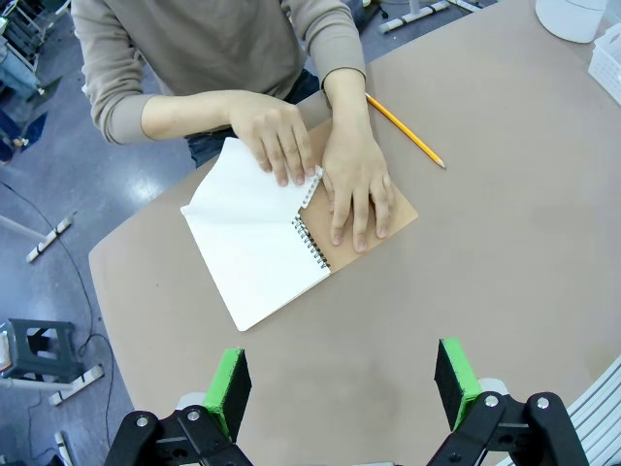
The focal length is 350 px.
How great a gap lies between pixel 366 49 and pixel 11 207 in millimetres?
2900

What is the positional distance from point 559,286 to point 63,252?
90.49 inches

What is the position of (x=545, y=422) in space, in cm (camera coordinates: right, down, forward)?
(6.7, 5.2, 7.3)

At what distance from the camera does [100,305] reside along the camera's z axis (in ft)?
1.726

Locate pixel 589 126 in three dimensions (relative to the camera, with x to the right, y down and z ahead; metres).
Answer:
(0.448, -0.177, 0.413)

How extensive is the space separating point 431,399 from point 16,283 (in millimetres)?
2678

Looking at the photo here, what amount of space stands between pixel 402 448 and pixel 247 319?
10.11 inches

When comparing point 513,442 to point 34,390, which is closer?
point 513,442

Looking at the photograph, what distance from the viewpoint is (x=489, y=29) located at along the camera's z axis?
51.3 centimetres

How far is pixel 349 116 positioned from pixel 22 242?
261.7 centimetres

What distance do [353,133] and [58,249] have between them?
2.122 m

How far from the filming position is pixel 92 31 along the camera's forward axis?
0.410 metres

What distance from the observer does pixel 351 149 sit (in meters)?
0.427

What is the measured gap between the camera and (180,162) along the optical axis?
5.622 feet

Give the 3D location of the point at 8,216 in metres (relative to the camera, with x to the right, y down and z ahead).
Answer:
(-2.468, -0.175, 2.106)

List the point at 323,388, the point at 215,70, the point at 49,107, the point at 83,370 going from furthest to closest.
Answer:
the point at 49,107 → the point at 83,370 → the point at 215,70 → the point at 323,388

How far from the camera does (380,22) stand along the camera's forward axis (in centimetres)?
175.8

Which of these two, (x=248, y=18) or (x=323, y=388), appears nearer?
(x=323, y=388)

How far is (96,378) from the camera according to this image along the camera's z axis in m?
1.425

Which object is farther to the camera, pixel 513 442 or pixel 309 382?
pixel 309 382

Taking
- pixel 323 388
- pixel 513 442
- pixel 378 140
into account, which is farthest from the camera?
pixel 378 140

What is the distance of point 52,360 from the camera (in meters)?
1.337

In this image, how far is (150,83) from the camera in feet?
6.705
